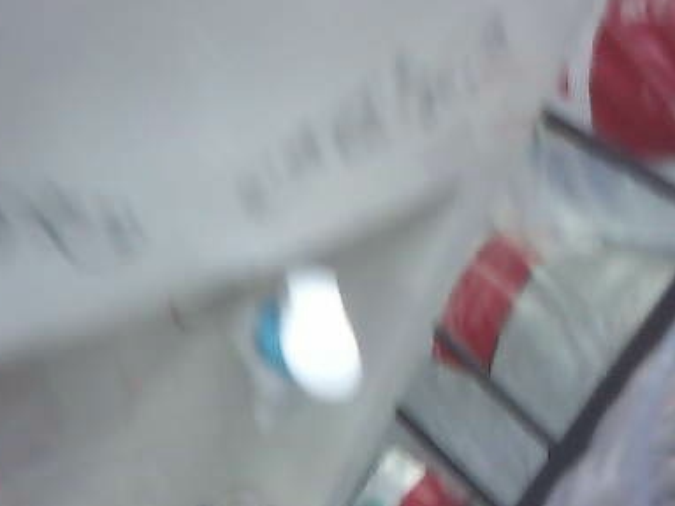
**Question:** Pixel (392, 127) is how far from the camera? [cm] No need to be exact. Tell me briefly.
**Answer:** It's roughly 20 cm from the lens.

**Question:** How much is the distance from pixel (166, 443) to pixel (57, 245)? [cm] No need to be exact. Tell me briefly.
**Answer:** The distance is about 19 cm.

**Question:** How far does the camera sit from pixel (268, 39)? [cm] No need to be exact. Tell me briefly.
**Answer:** It's roughly 15 cm from the lens.

